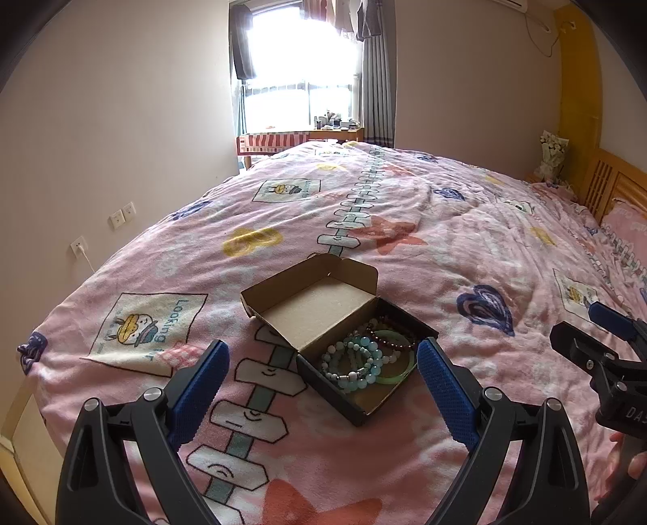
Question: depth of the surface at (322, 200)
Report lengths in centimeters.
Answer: The surface at (322, 200) is at a depth of 64.3 cm.

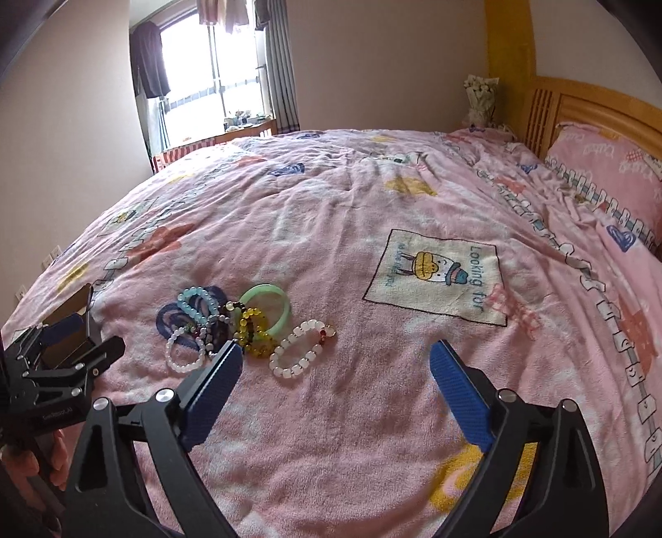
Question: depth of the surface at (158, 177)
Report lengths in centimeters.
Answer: The surface at (158, 177) is at a depth of 87.9 cm.

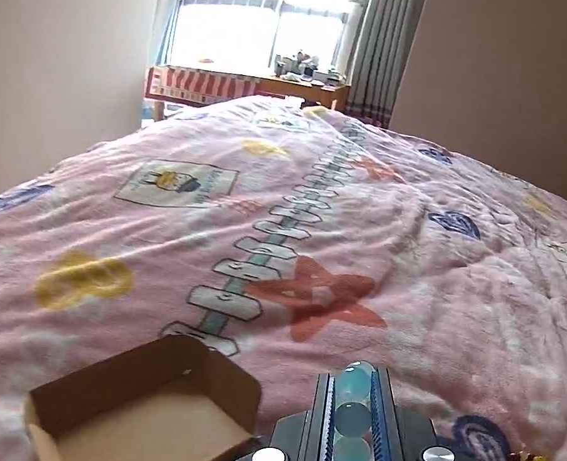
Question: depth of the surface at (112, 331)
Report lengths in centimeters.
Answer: The surface at (112, 331) is at a depth of 35.5 cm.

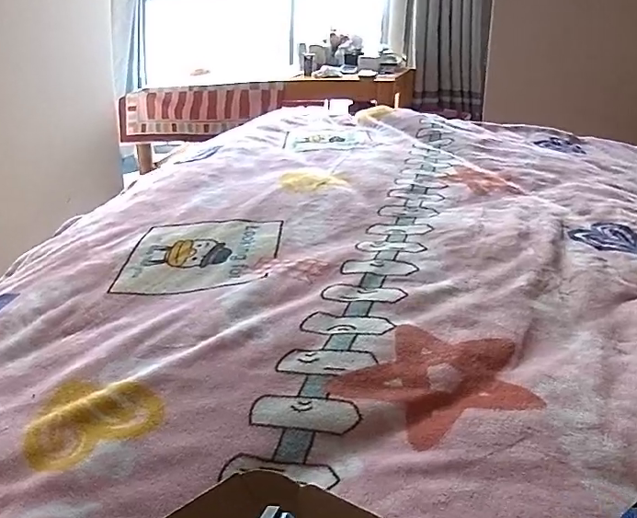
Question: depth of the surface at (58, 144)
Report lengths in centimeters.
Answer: The surface at (58, 144) is at a depth of 178.0 cm.

